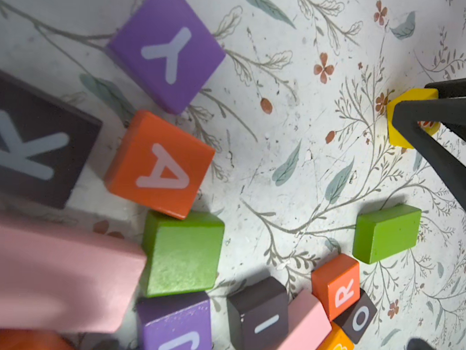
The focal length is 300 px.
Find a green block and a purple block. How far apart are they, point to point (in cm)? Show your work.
Green block: pixel (181, 244), depth ≈ 11.9 cm
Purple block: pixel (163, 47), depth ≈ 10.0 cm
Offset in the image plane ≈ 6.5 cm
Depth offset = 11.9 - 10.0 = 1.9 cm
Straight-line distance = √(offset in the image plane² + depth offset²) = √(6.5² + 1.9²) = 6.8 cm
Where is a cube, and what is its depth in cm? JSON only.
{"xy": [160, 162], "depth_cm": 10.7}
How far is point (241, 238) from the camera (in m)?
0.15
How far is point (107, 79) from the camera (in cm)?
10.6
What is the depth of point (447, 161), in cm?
16.6
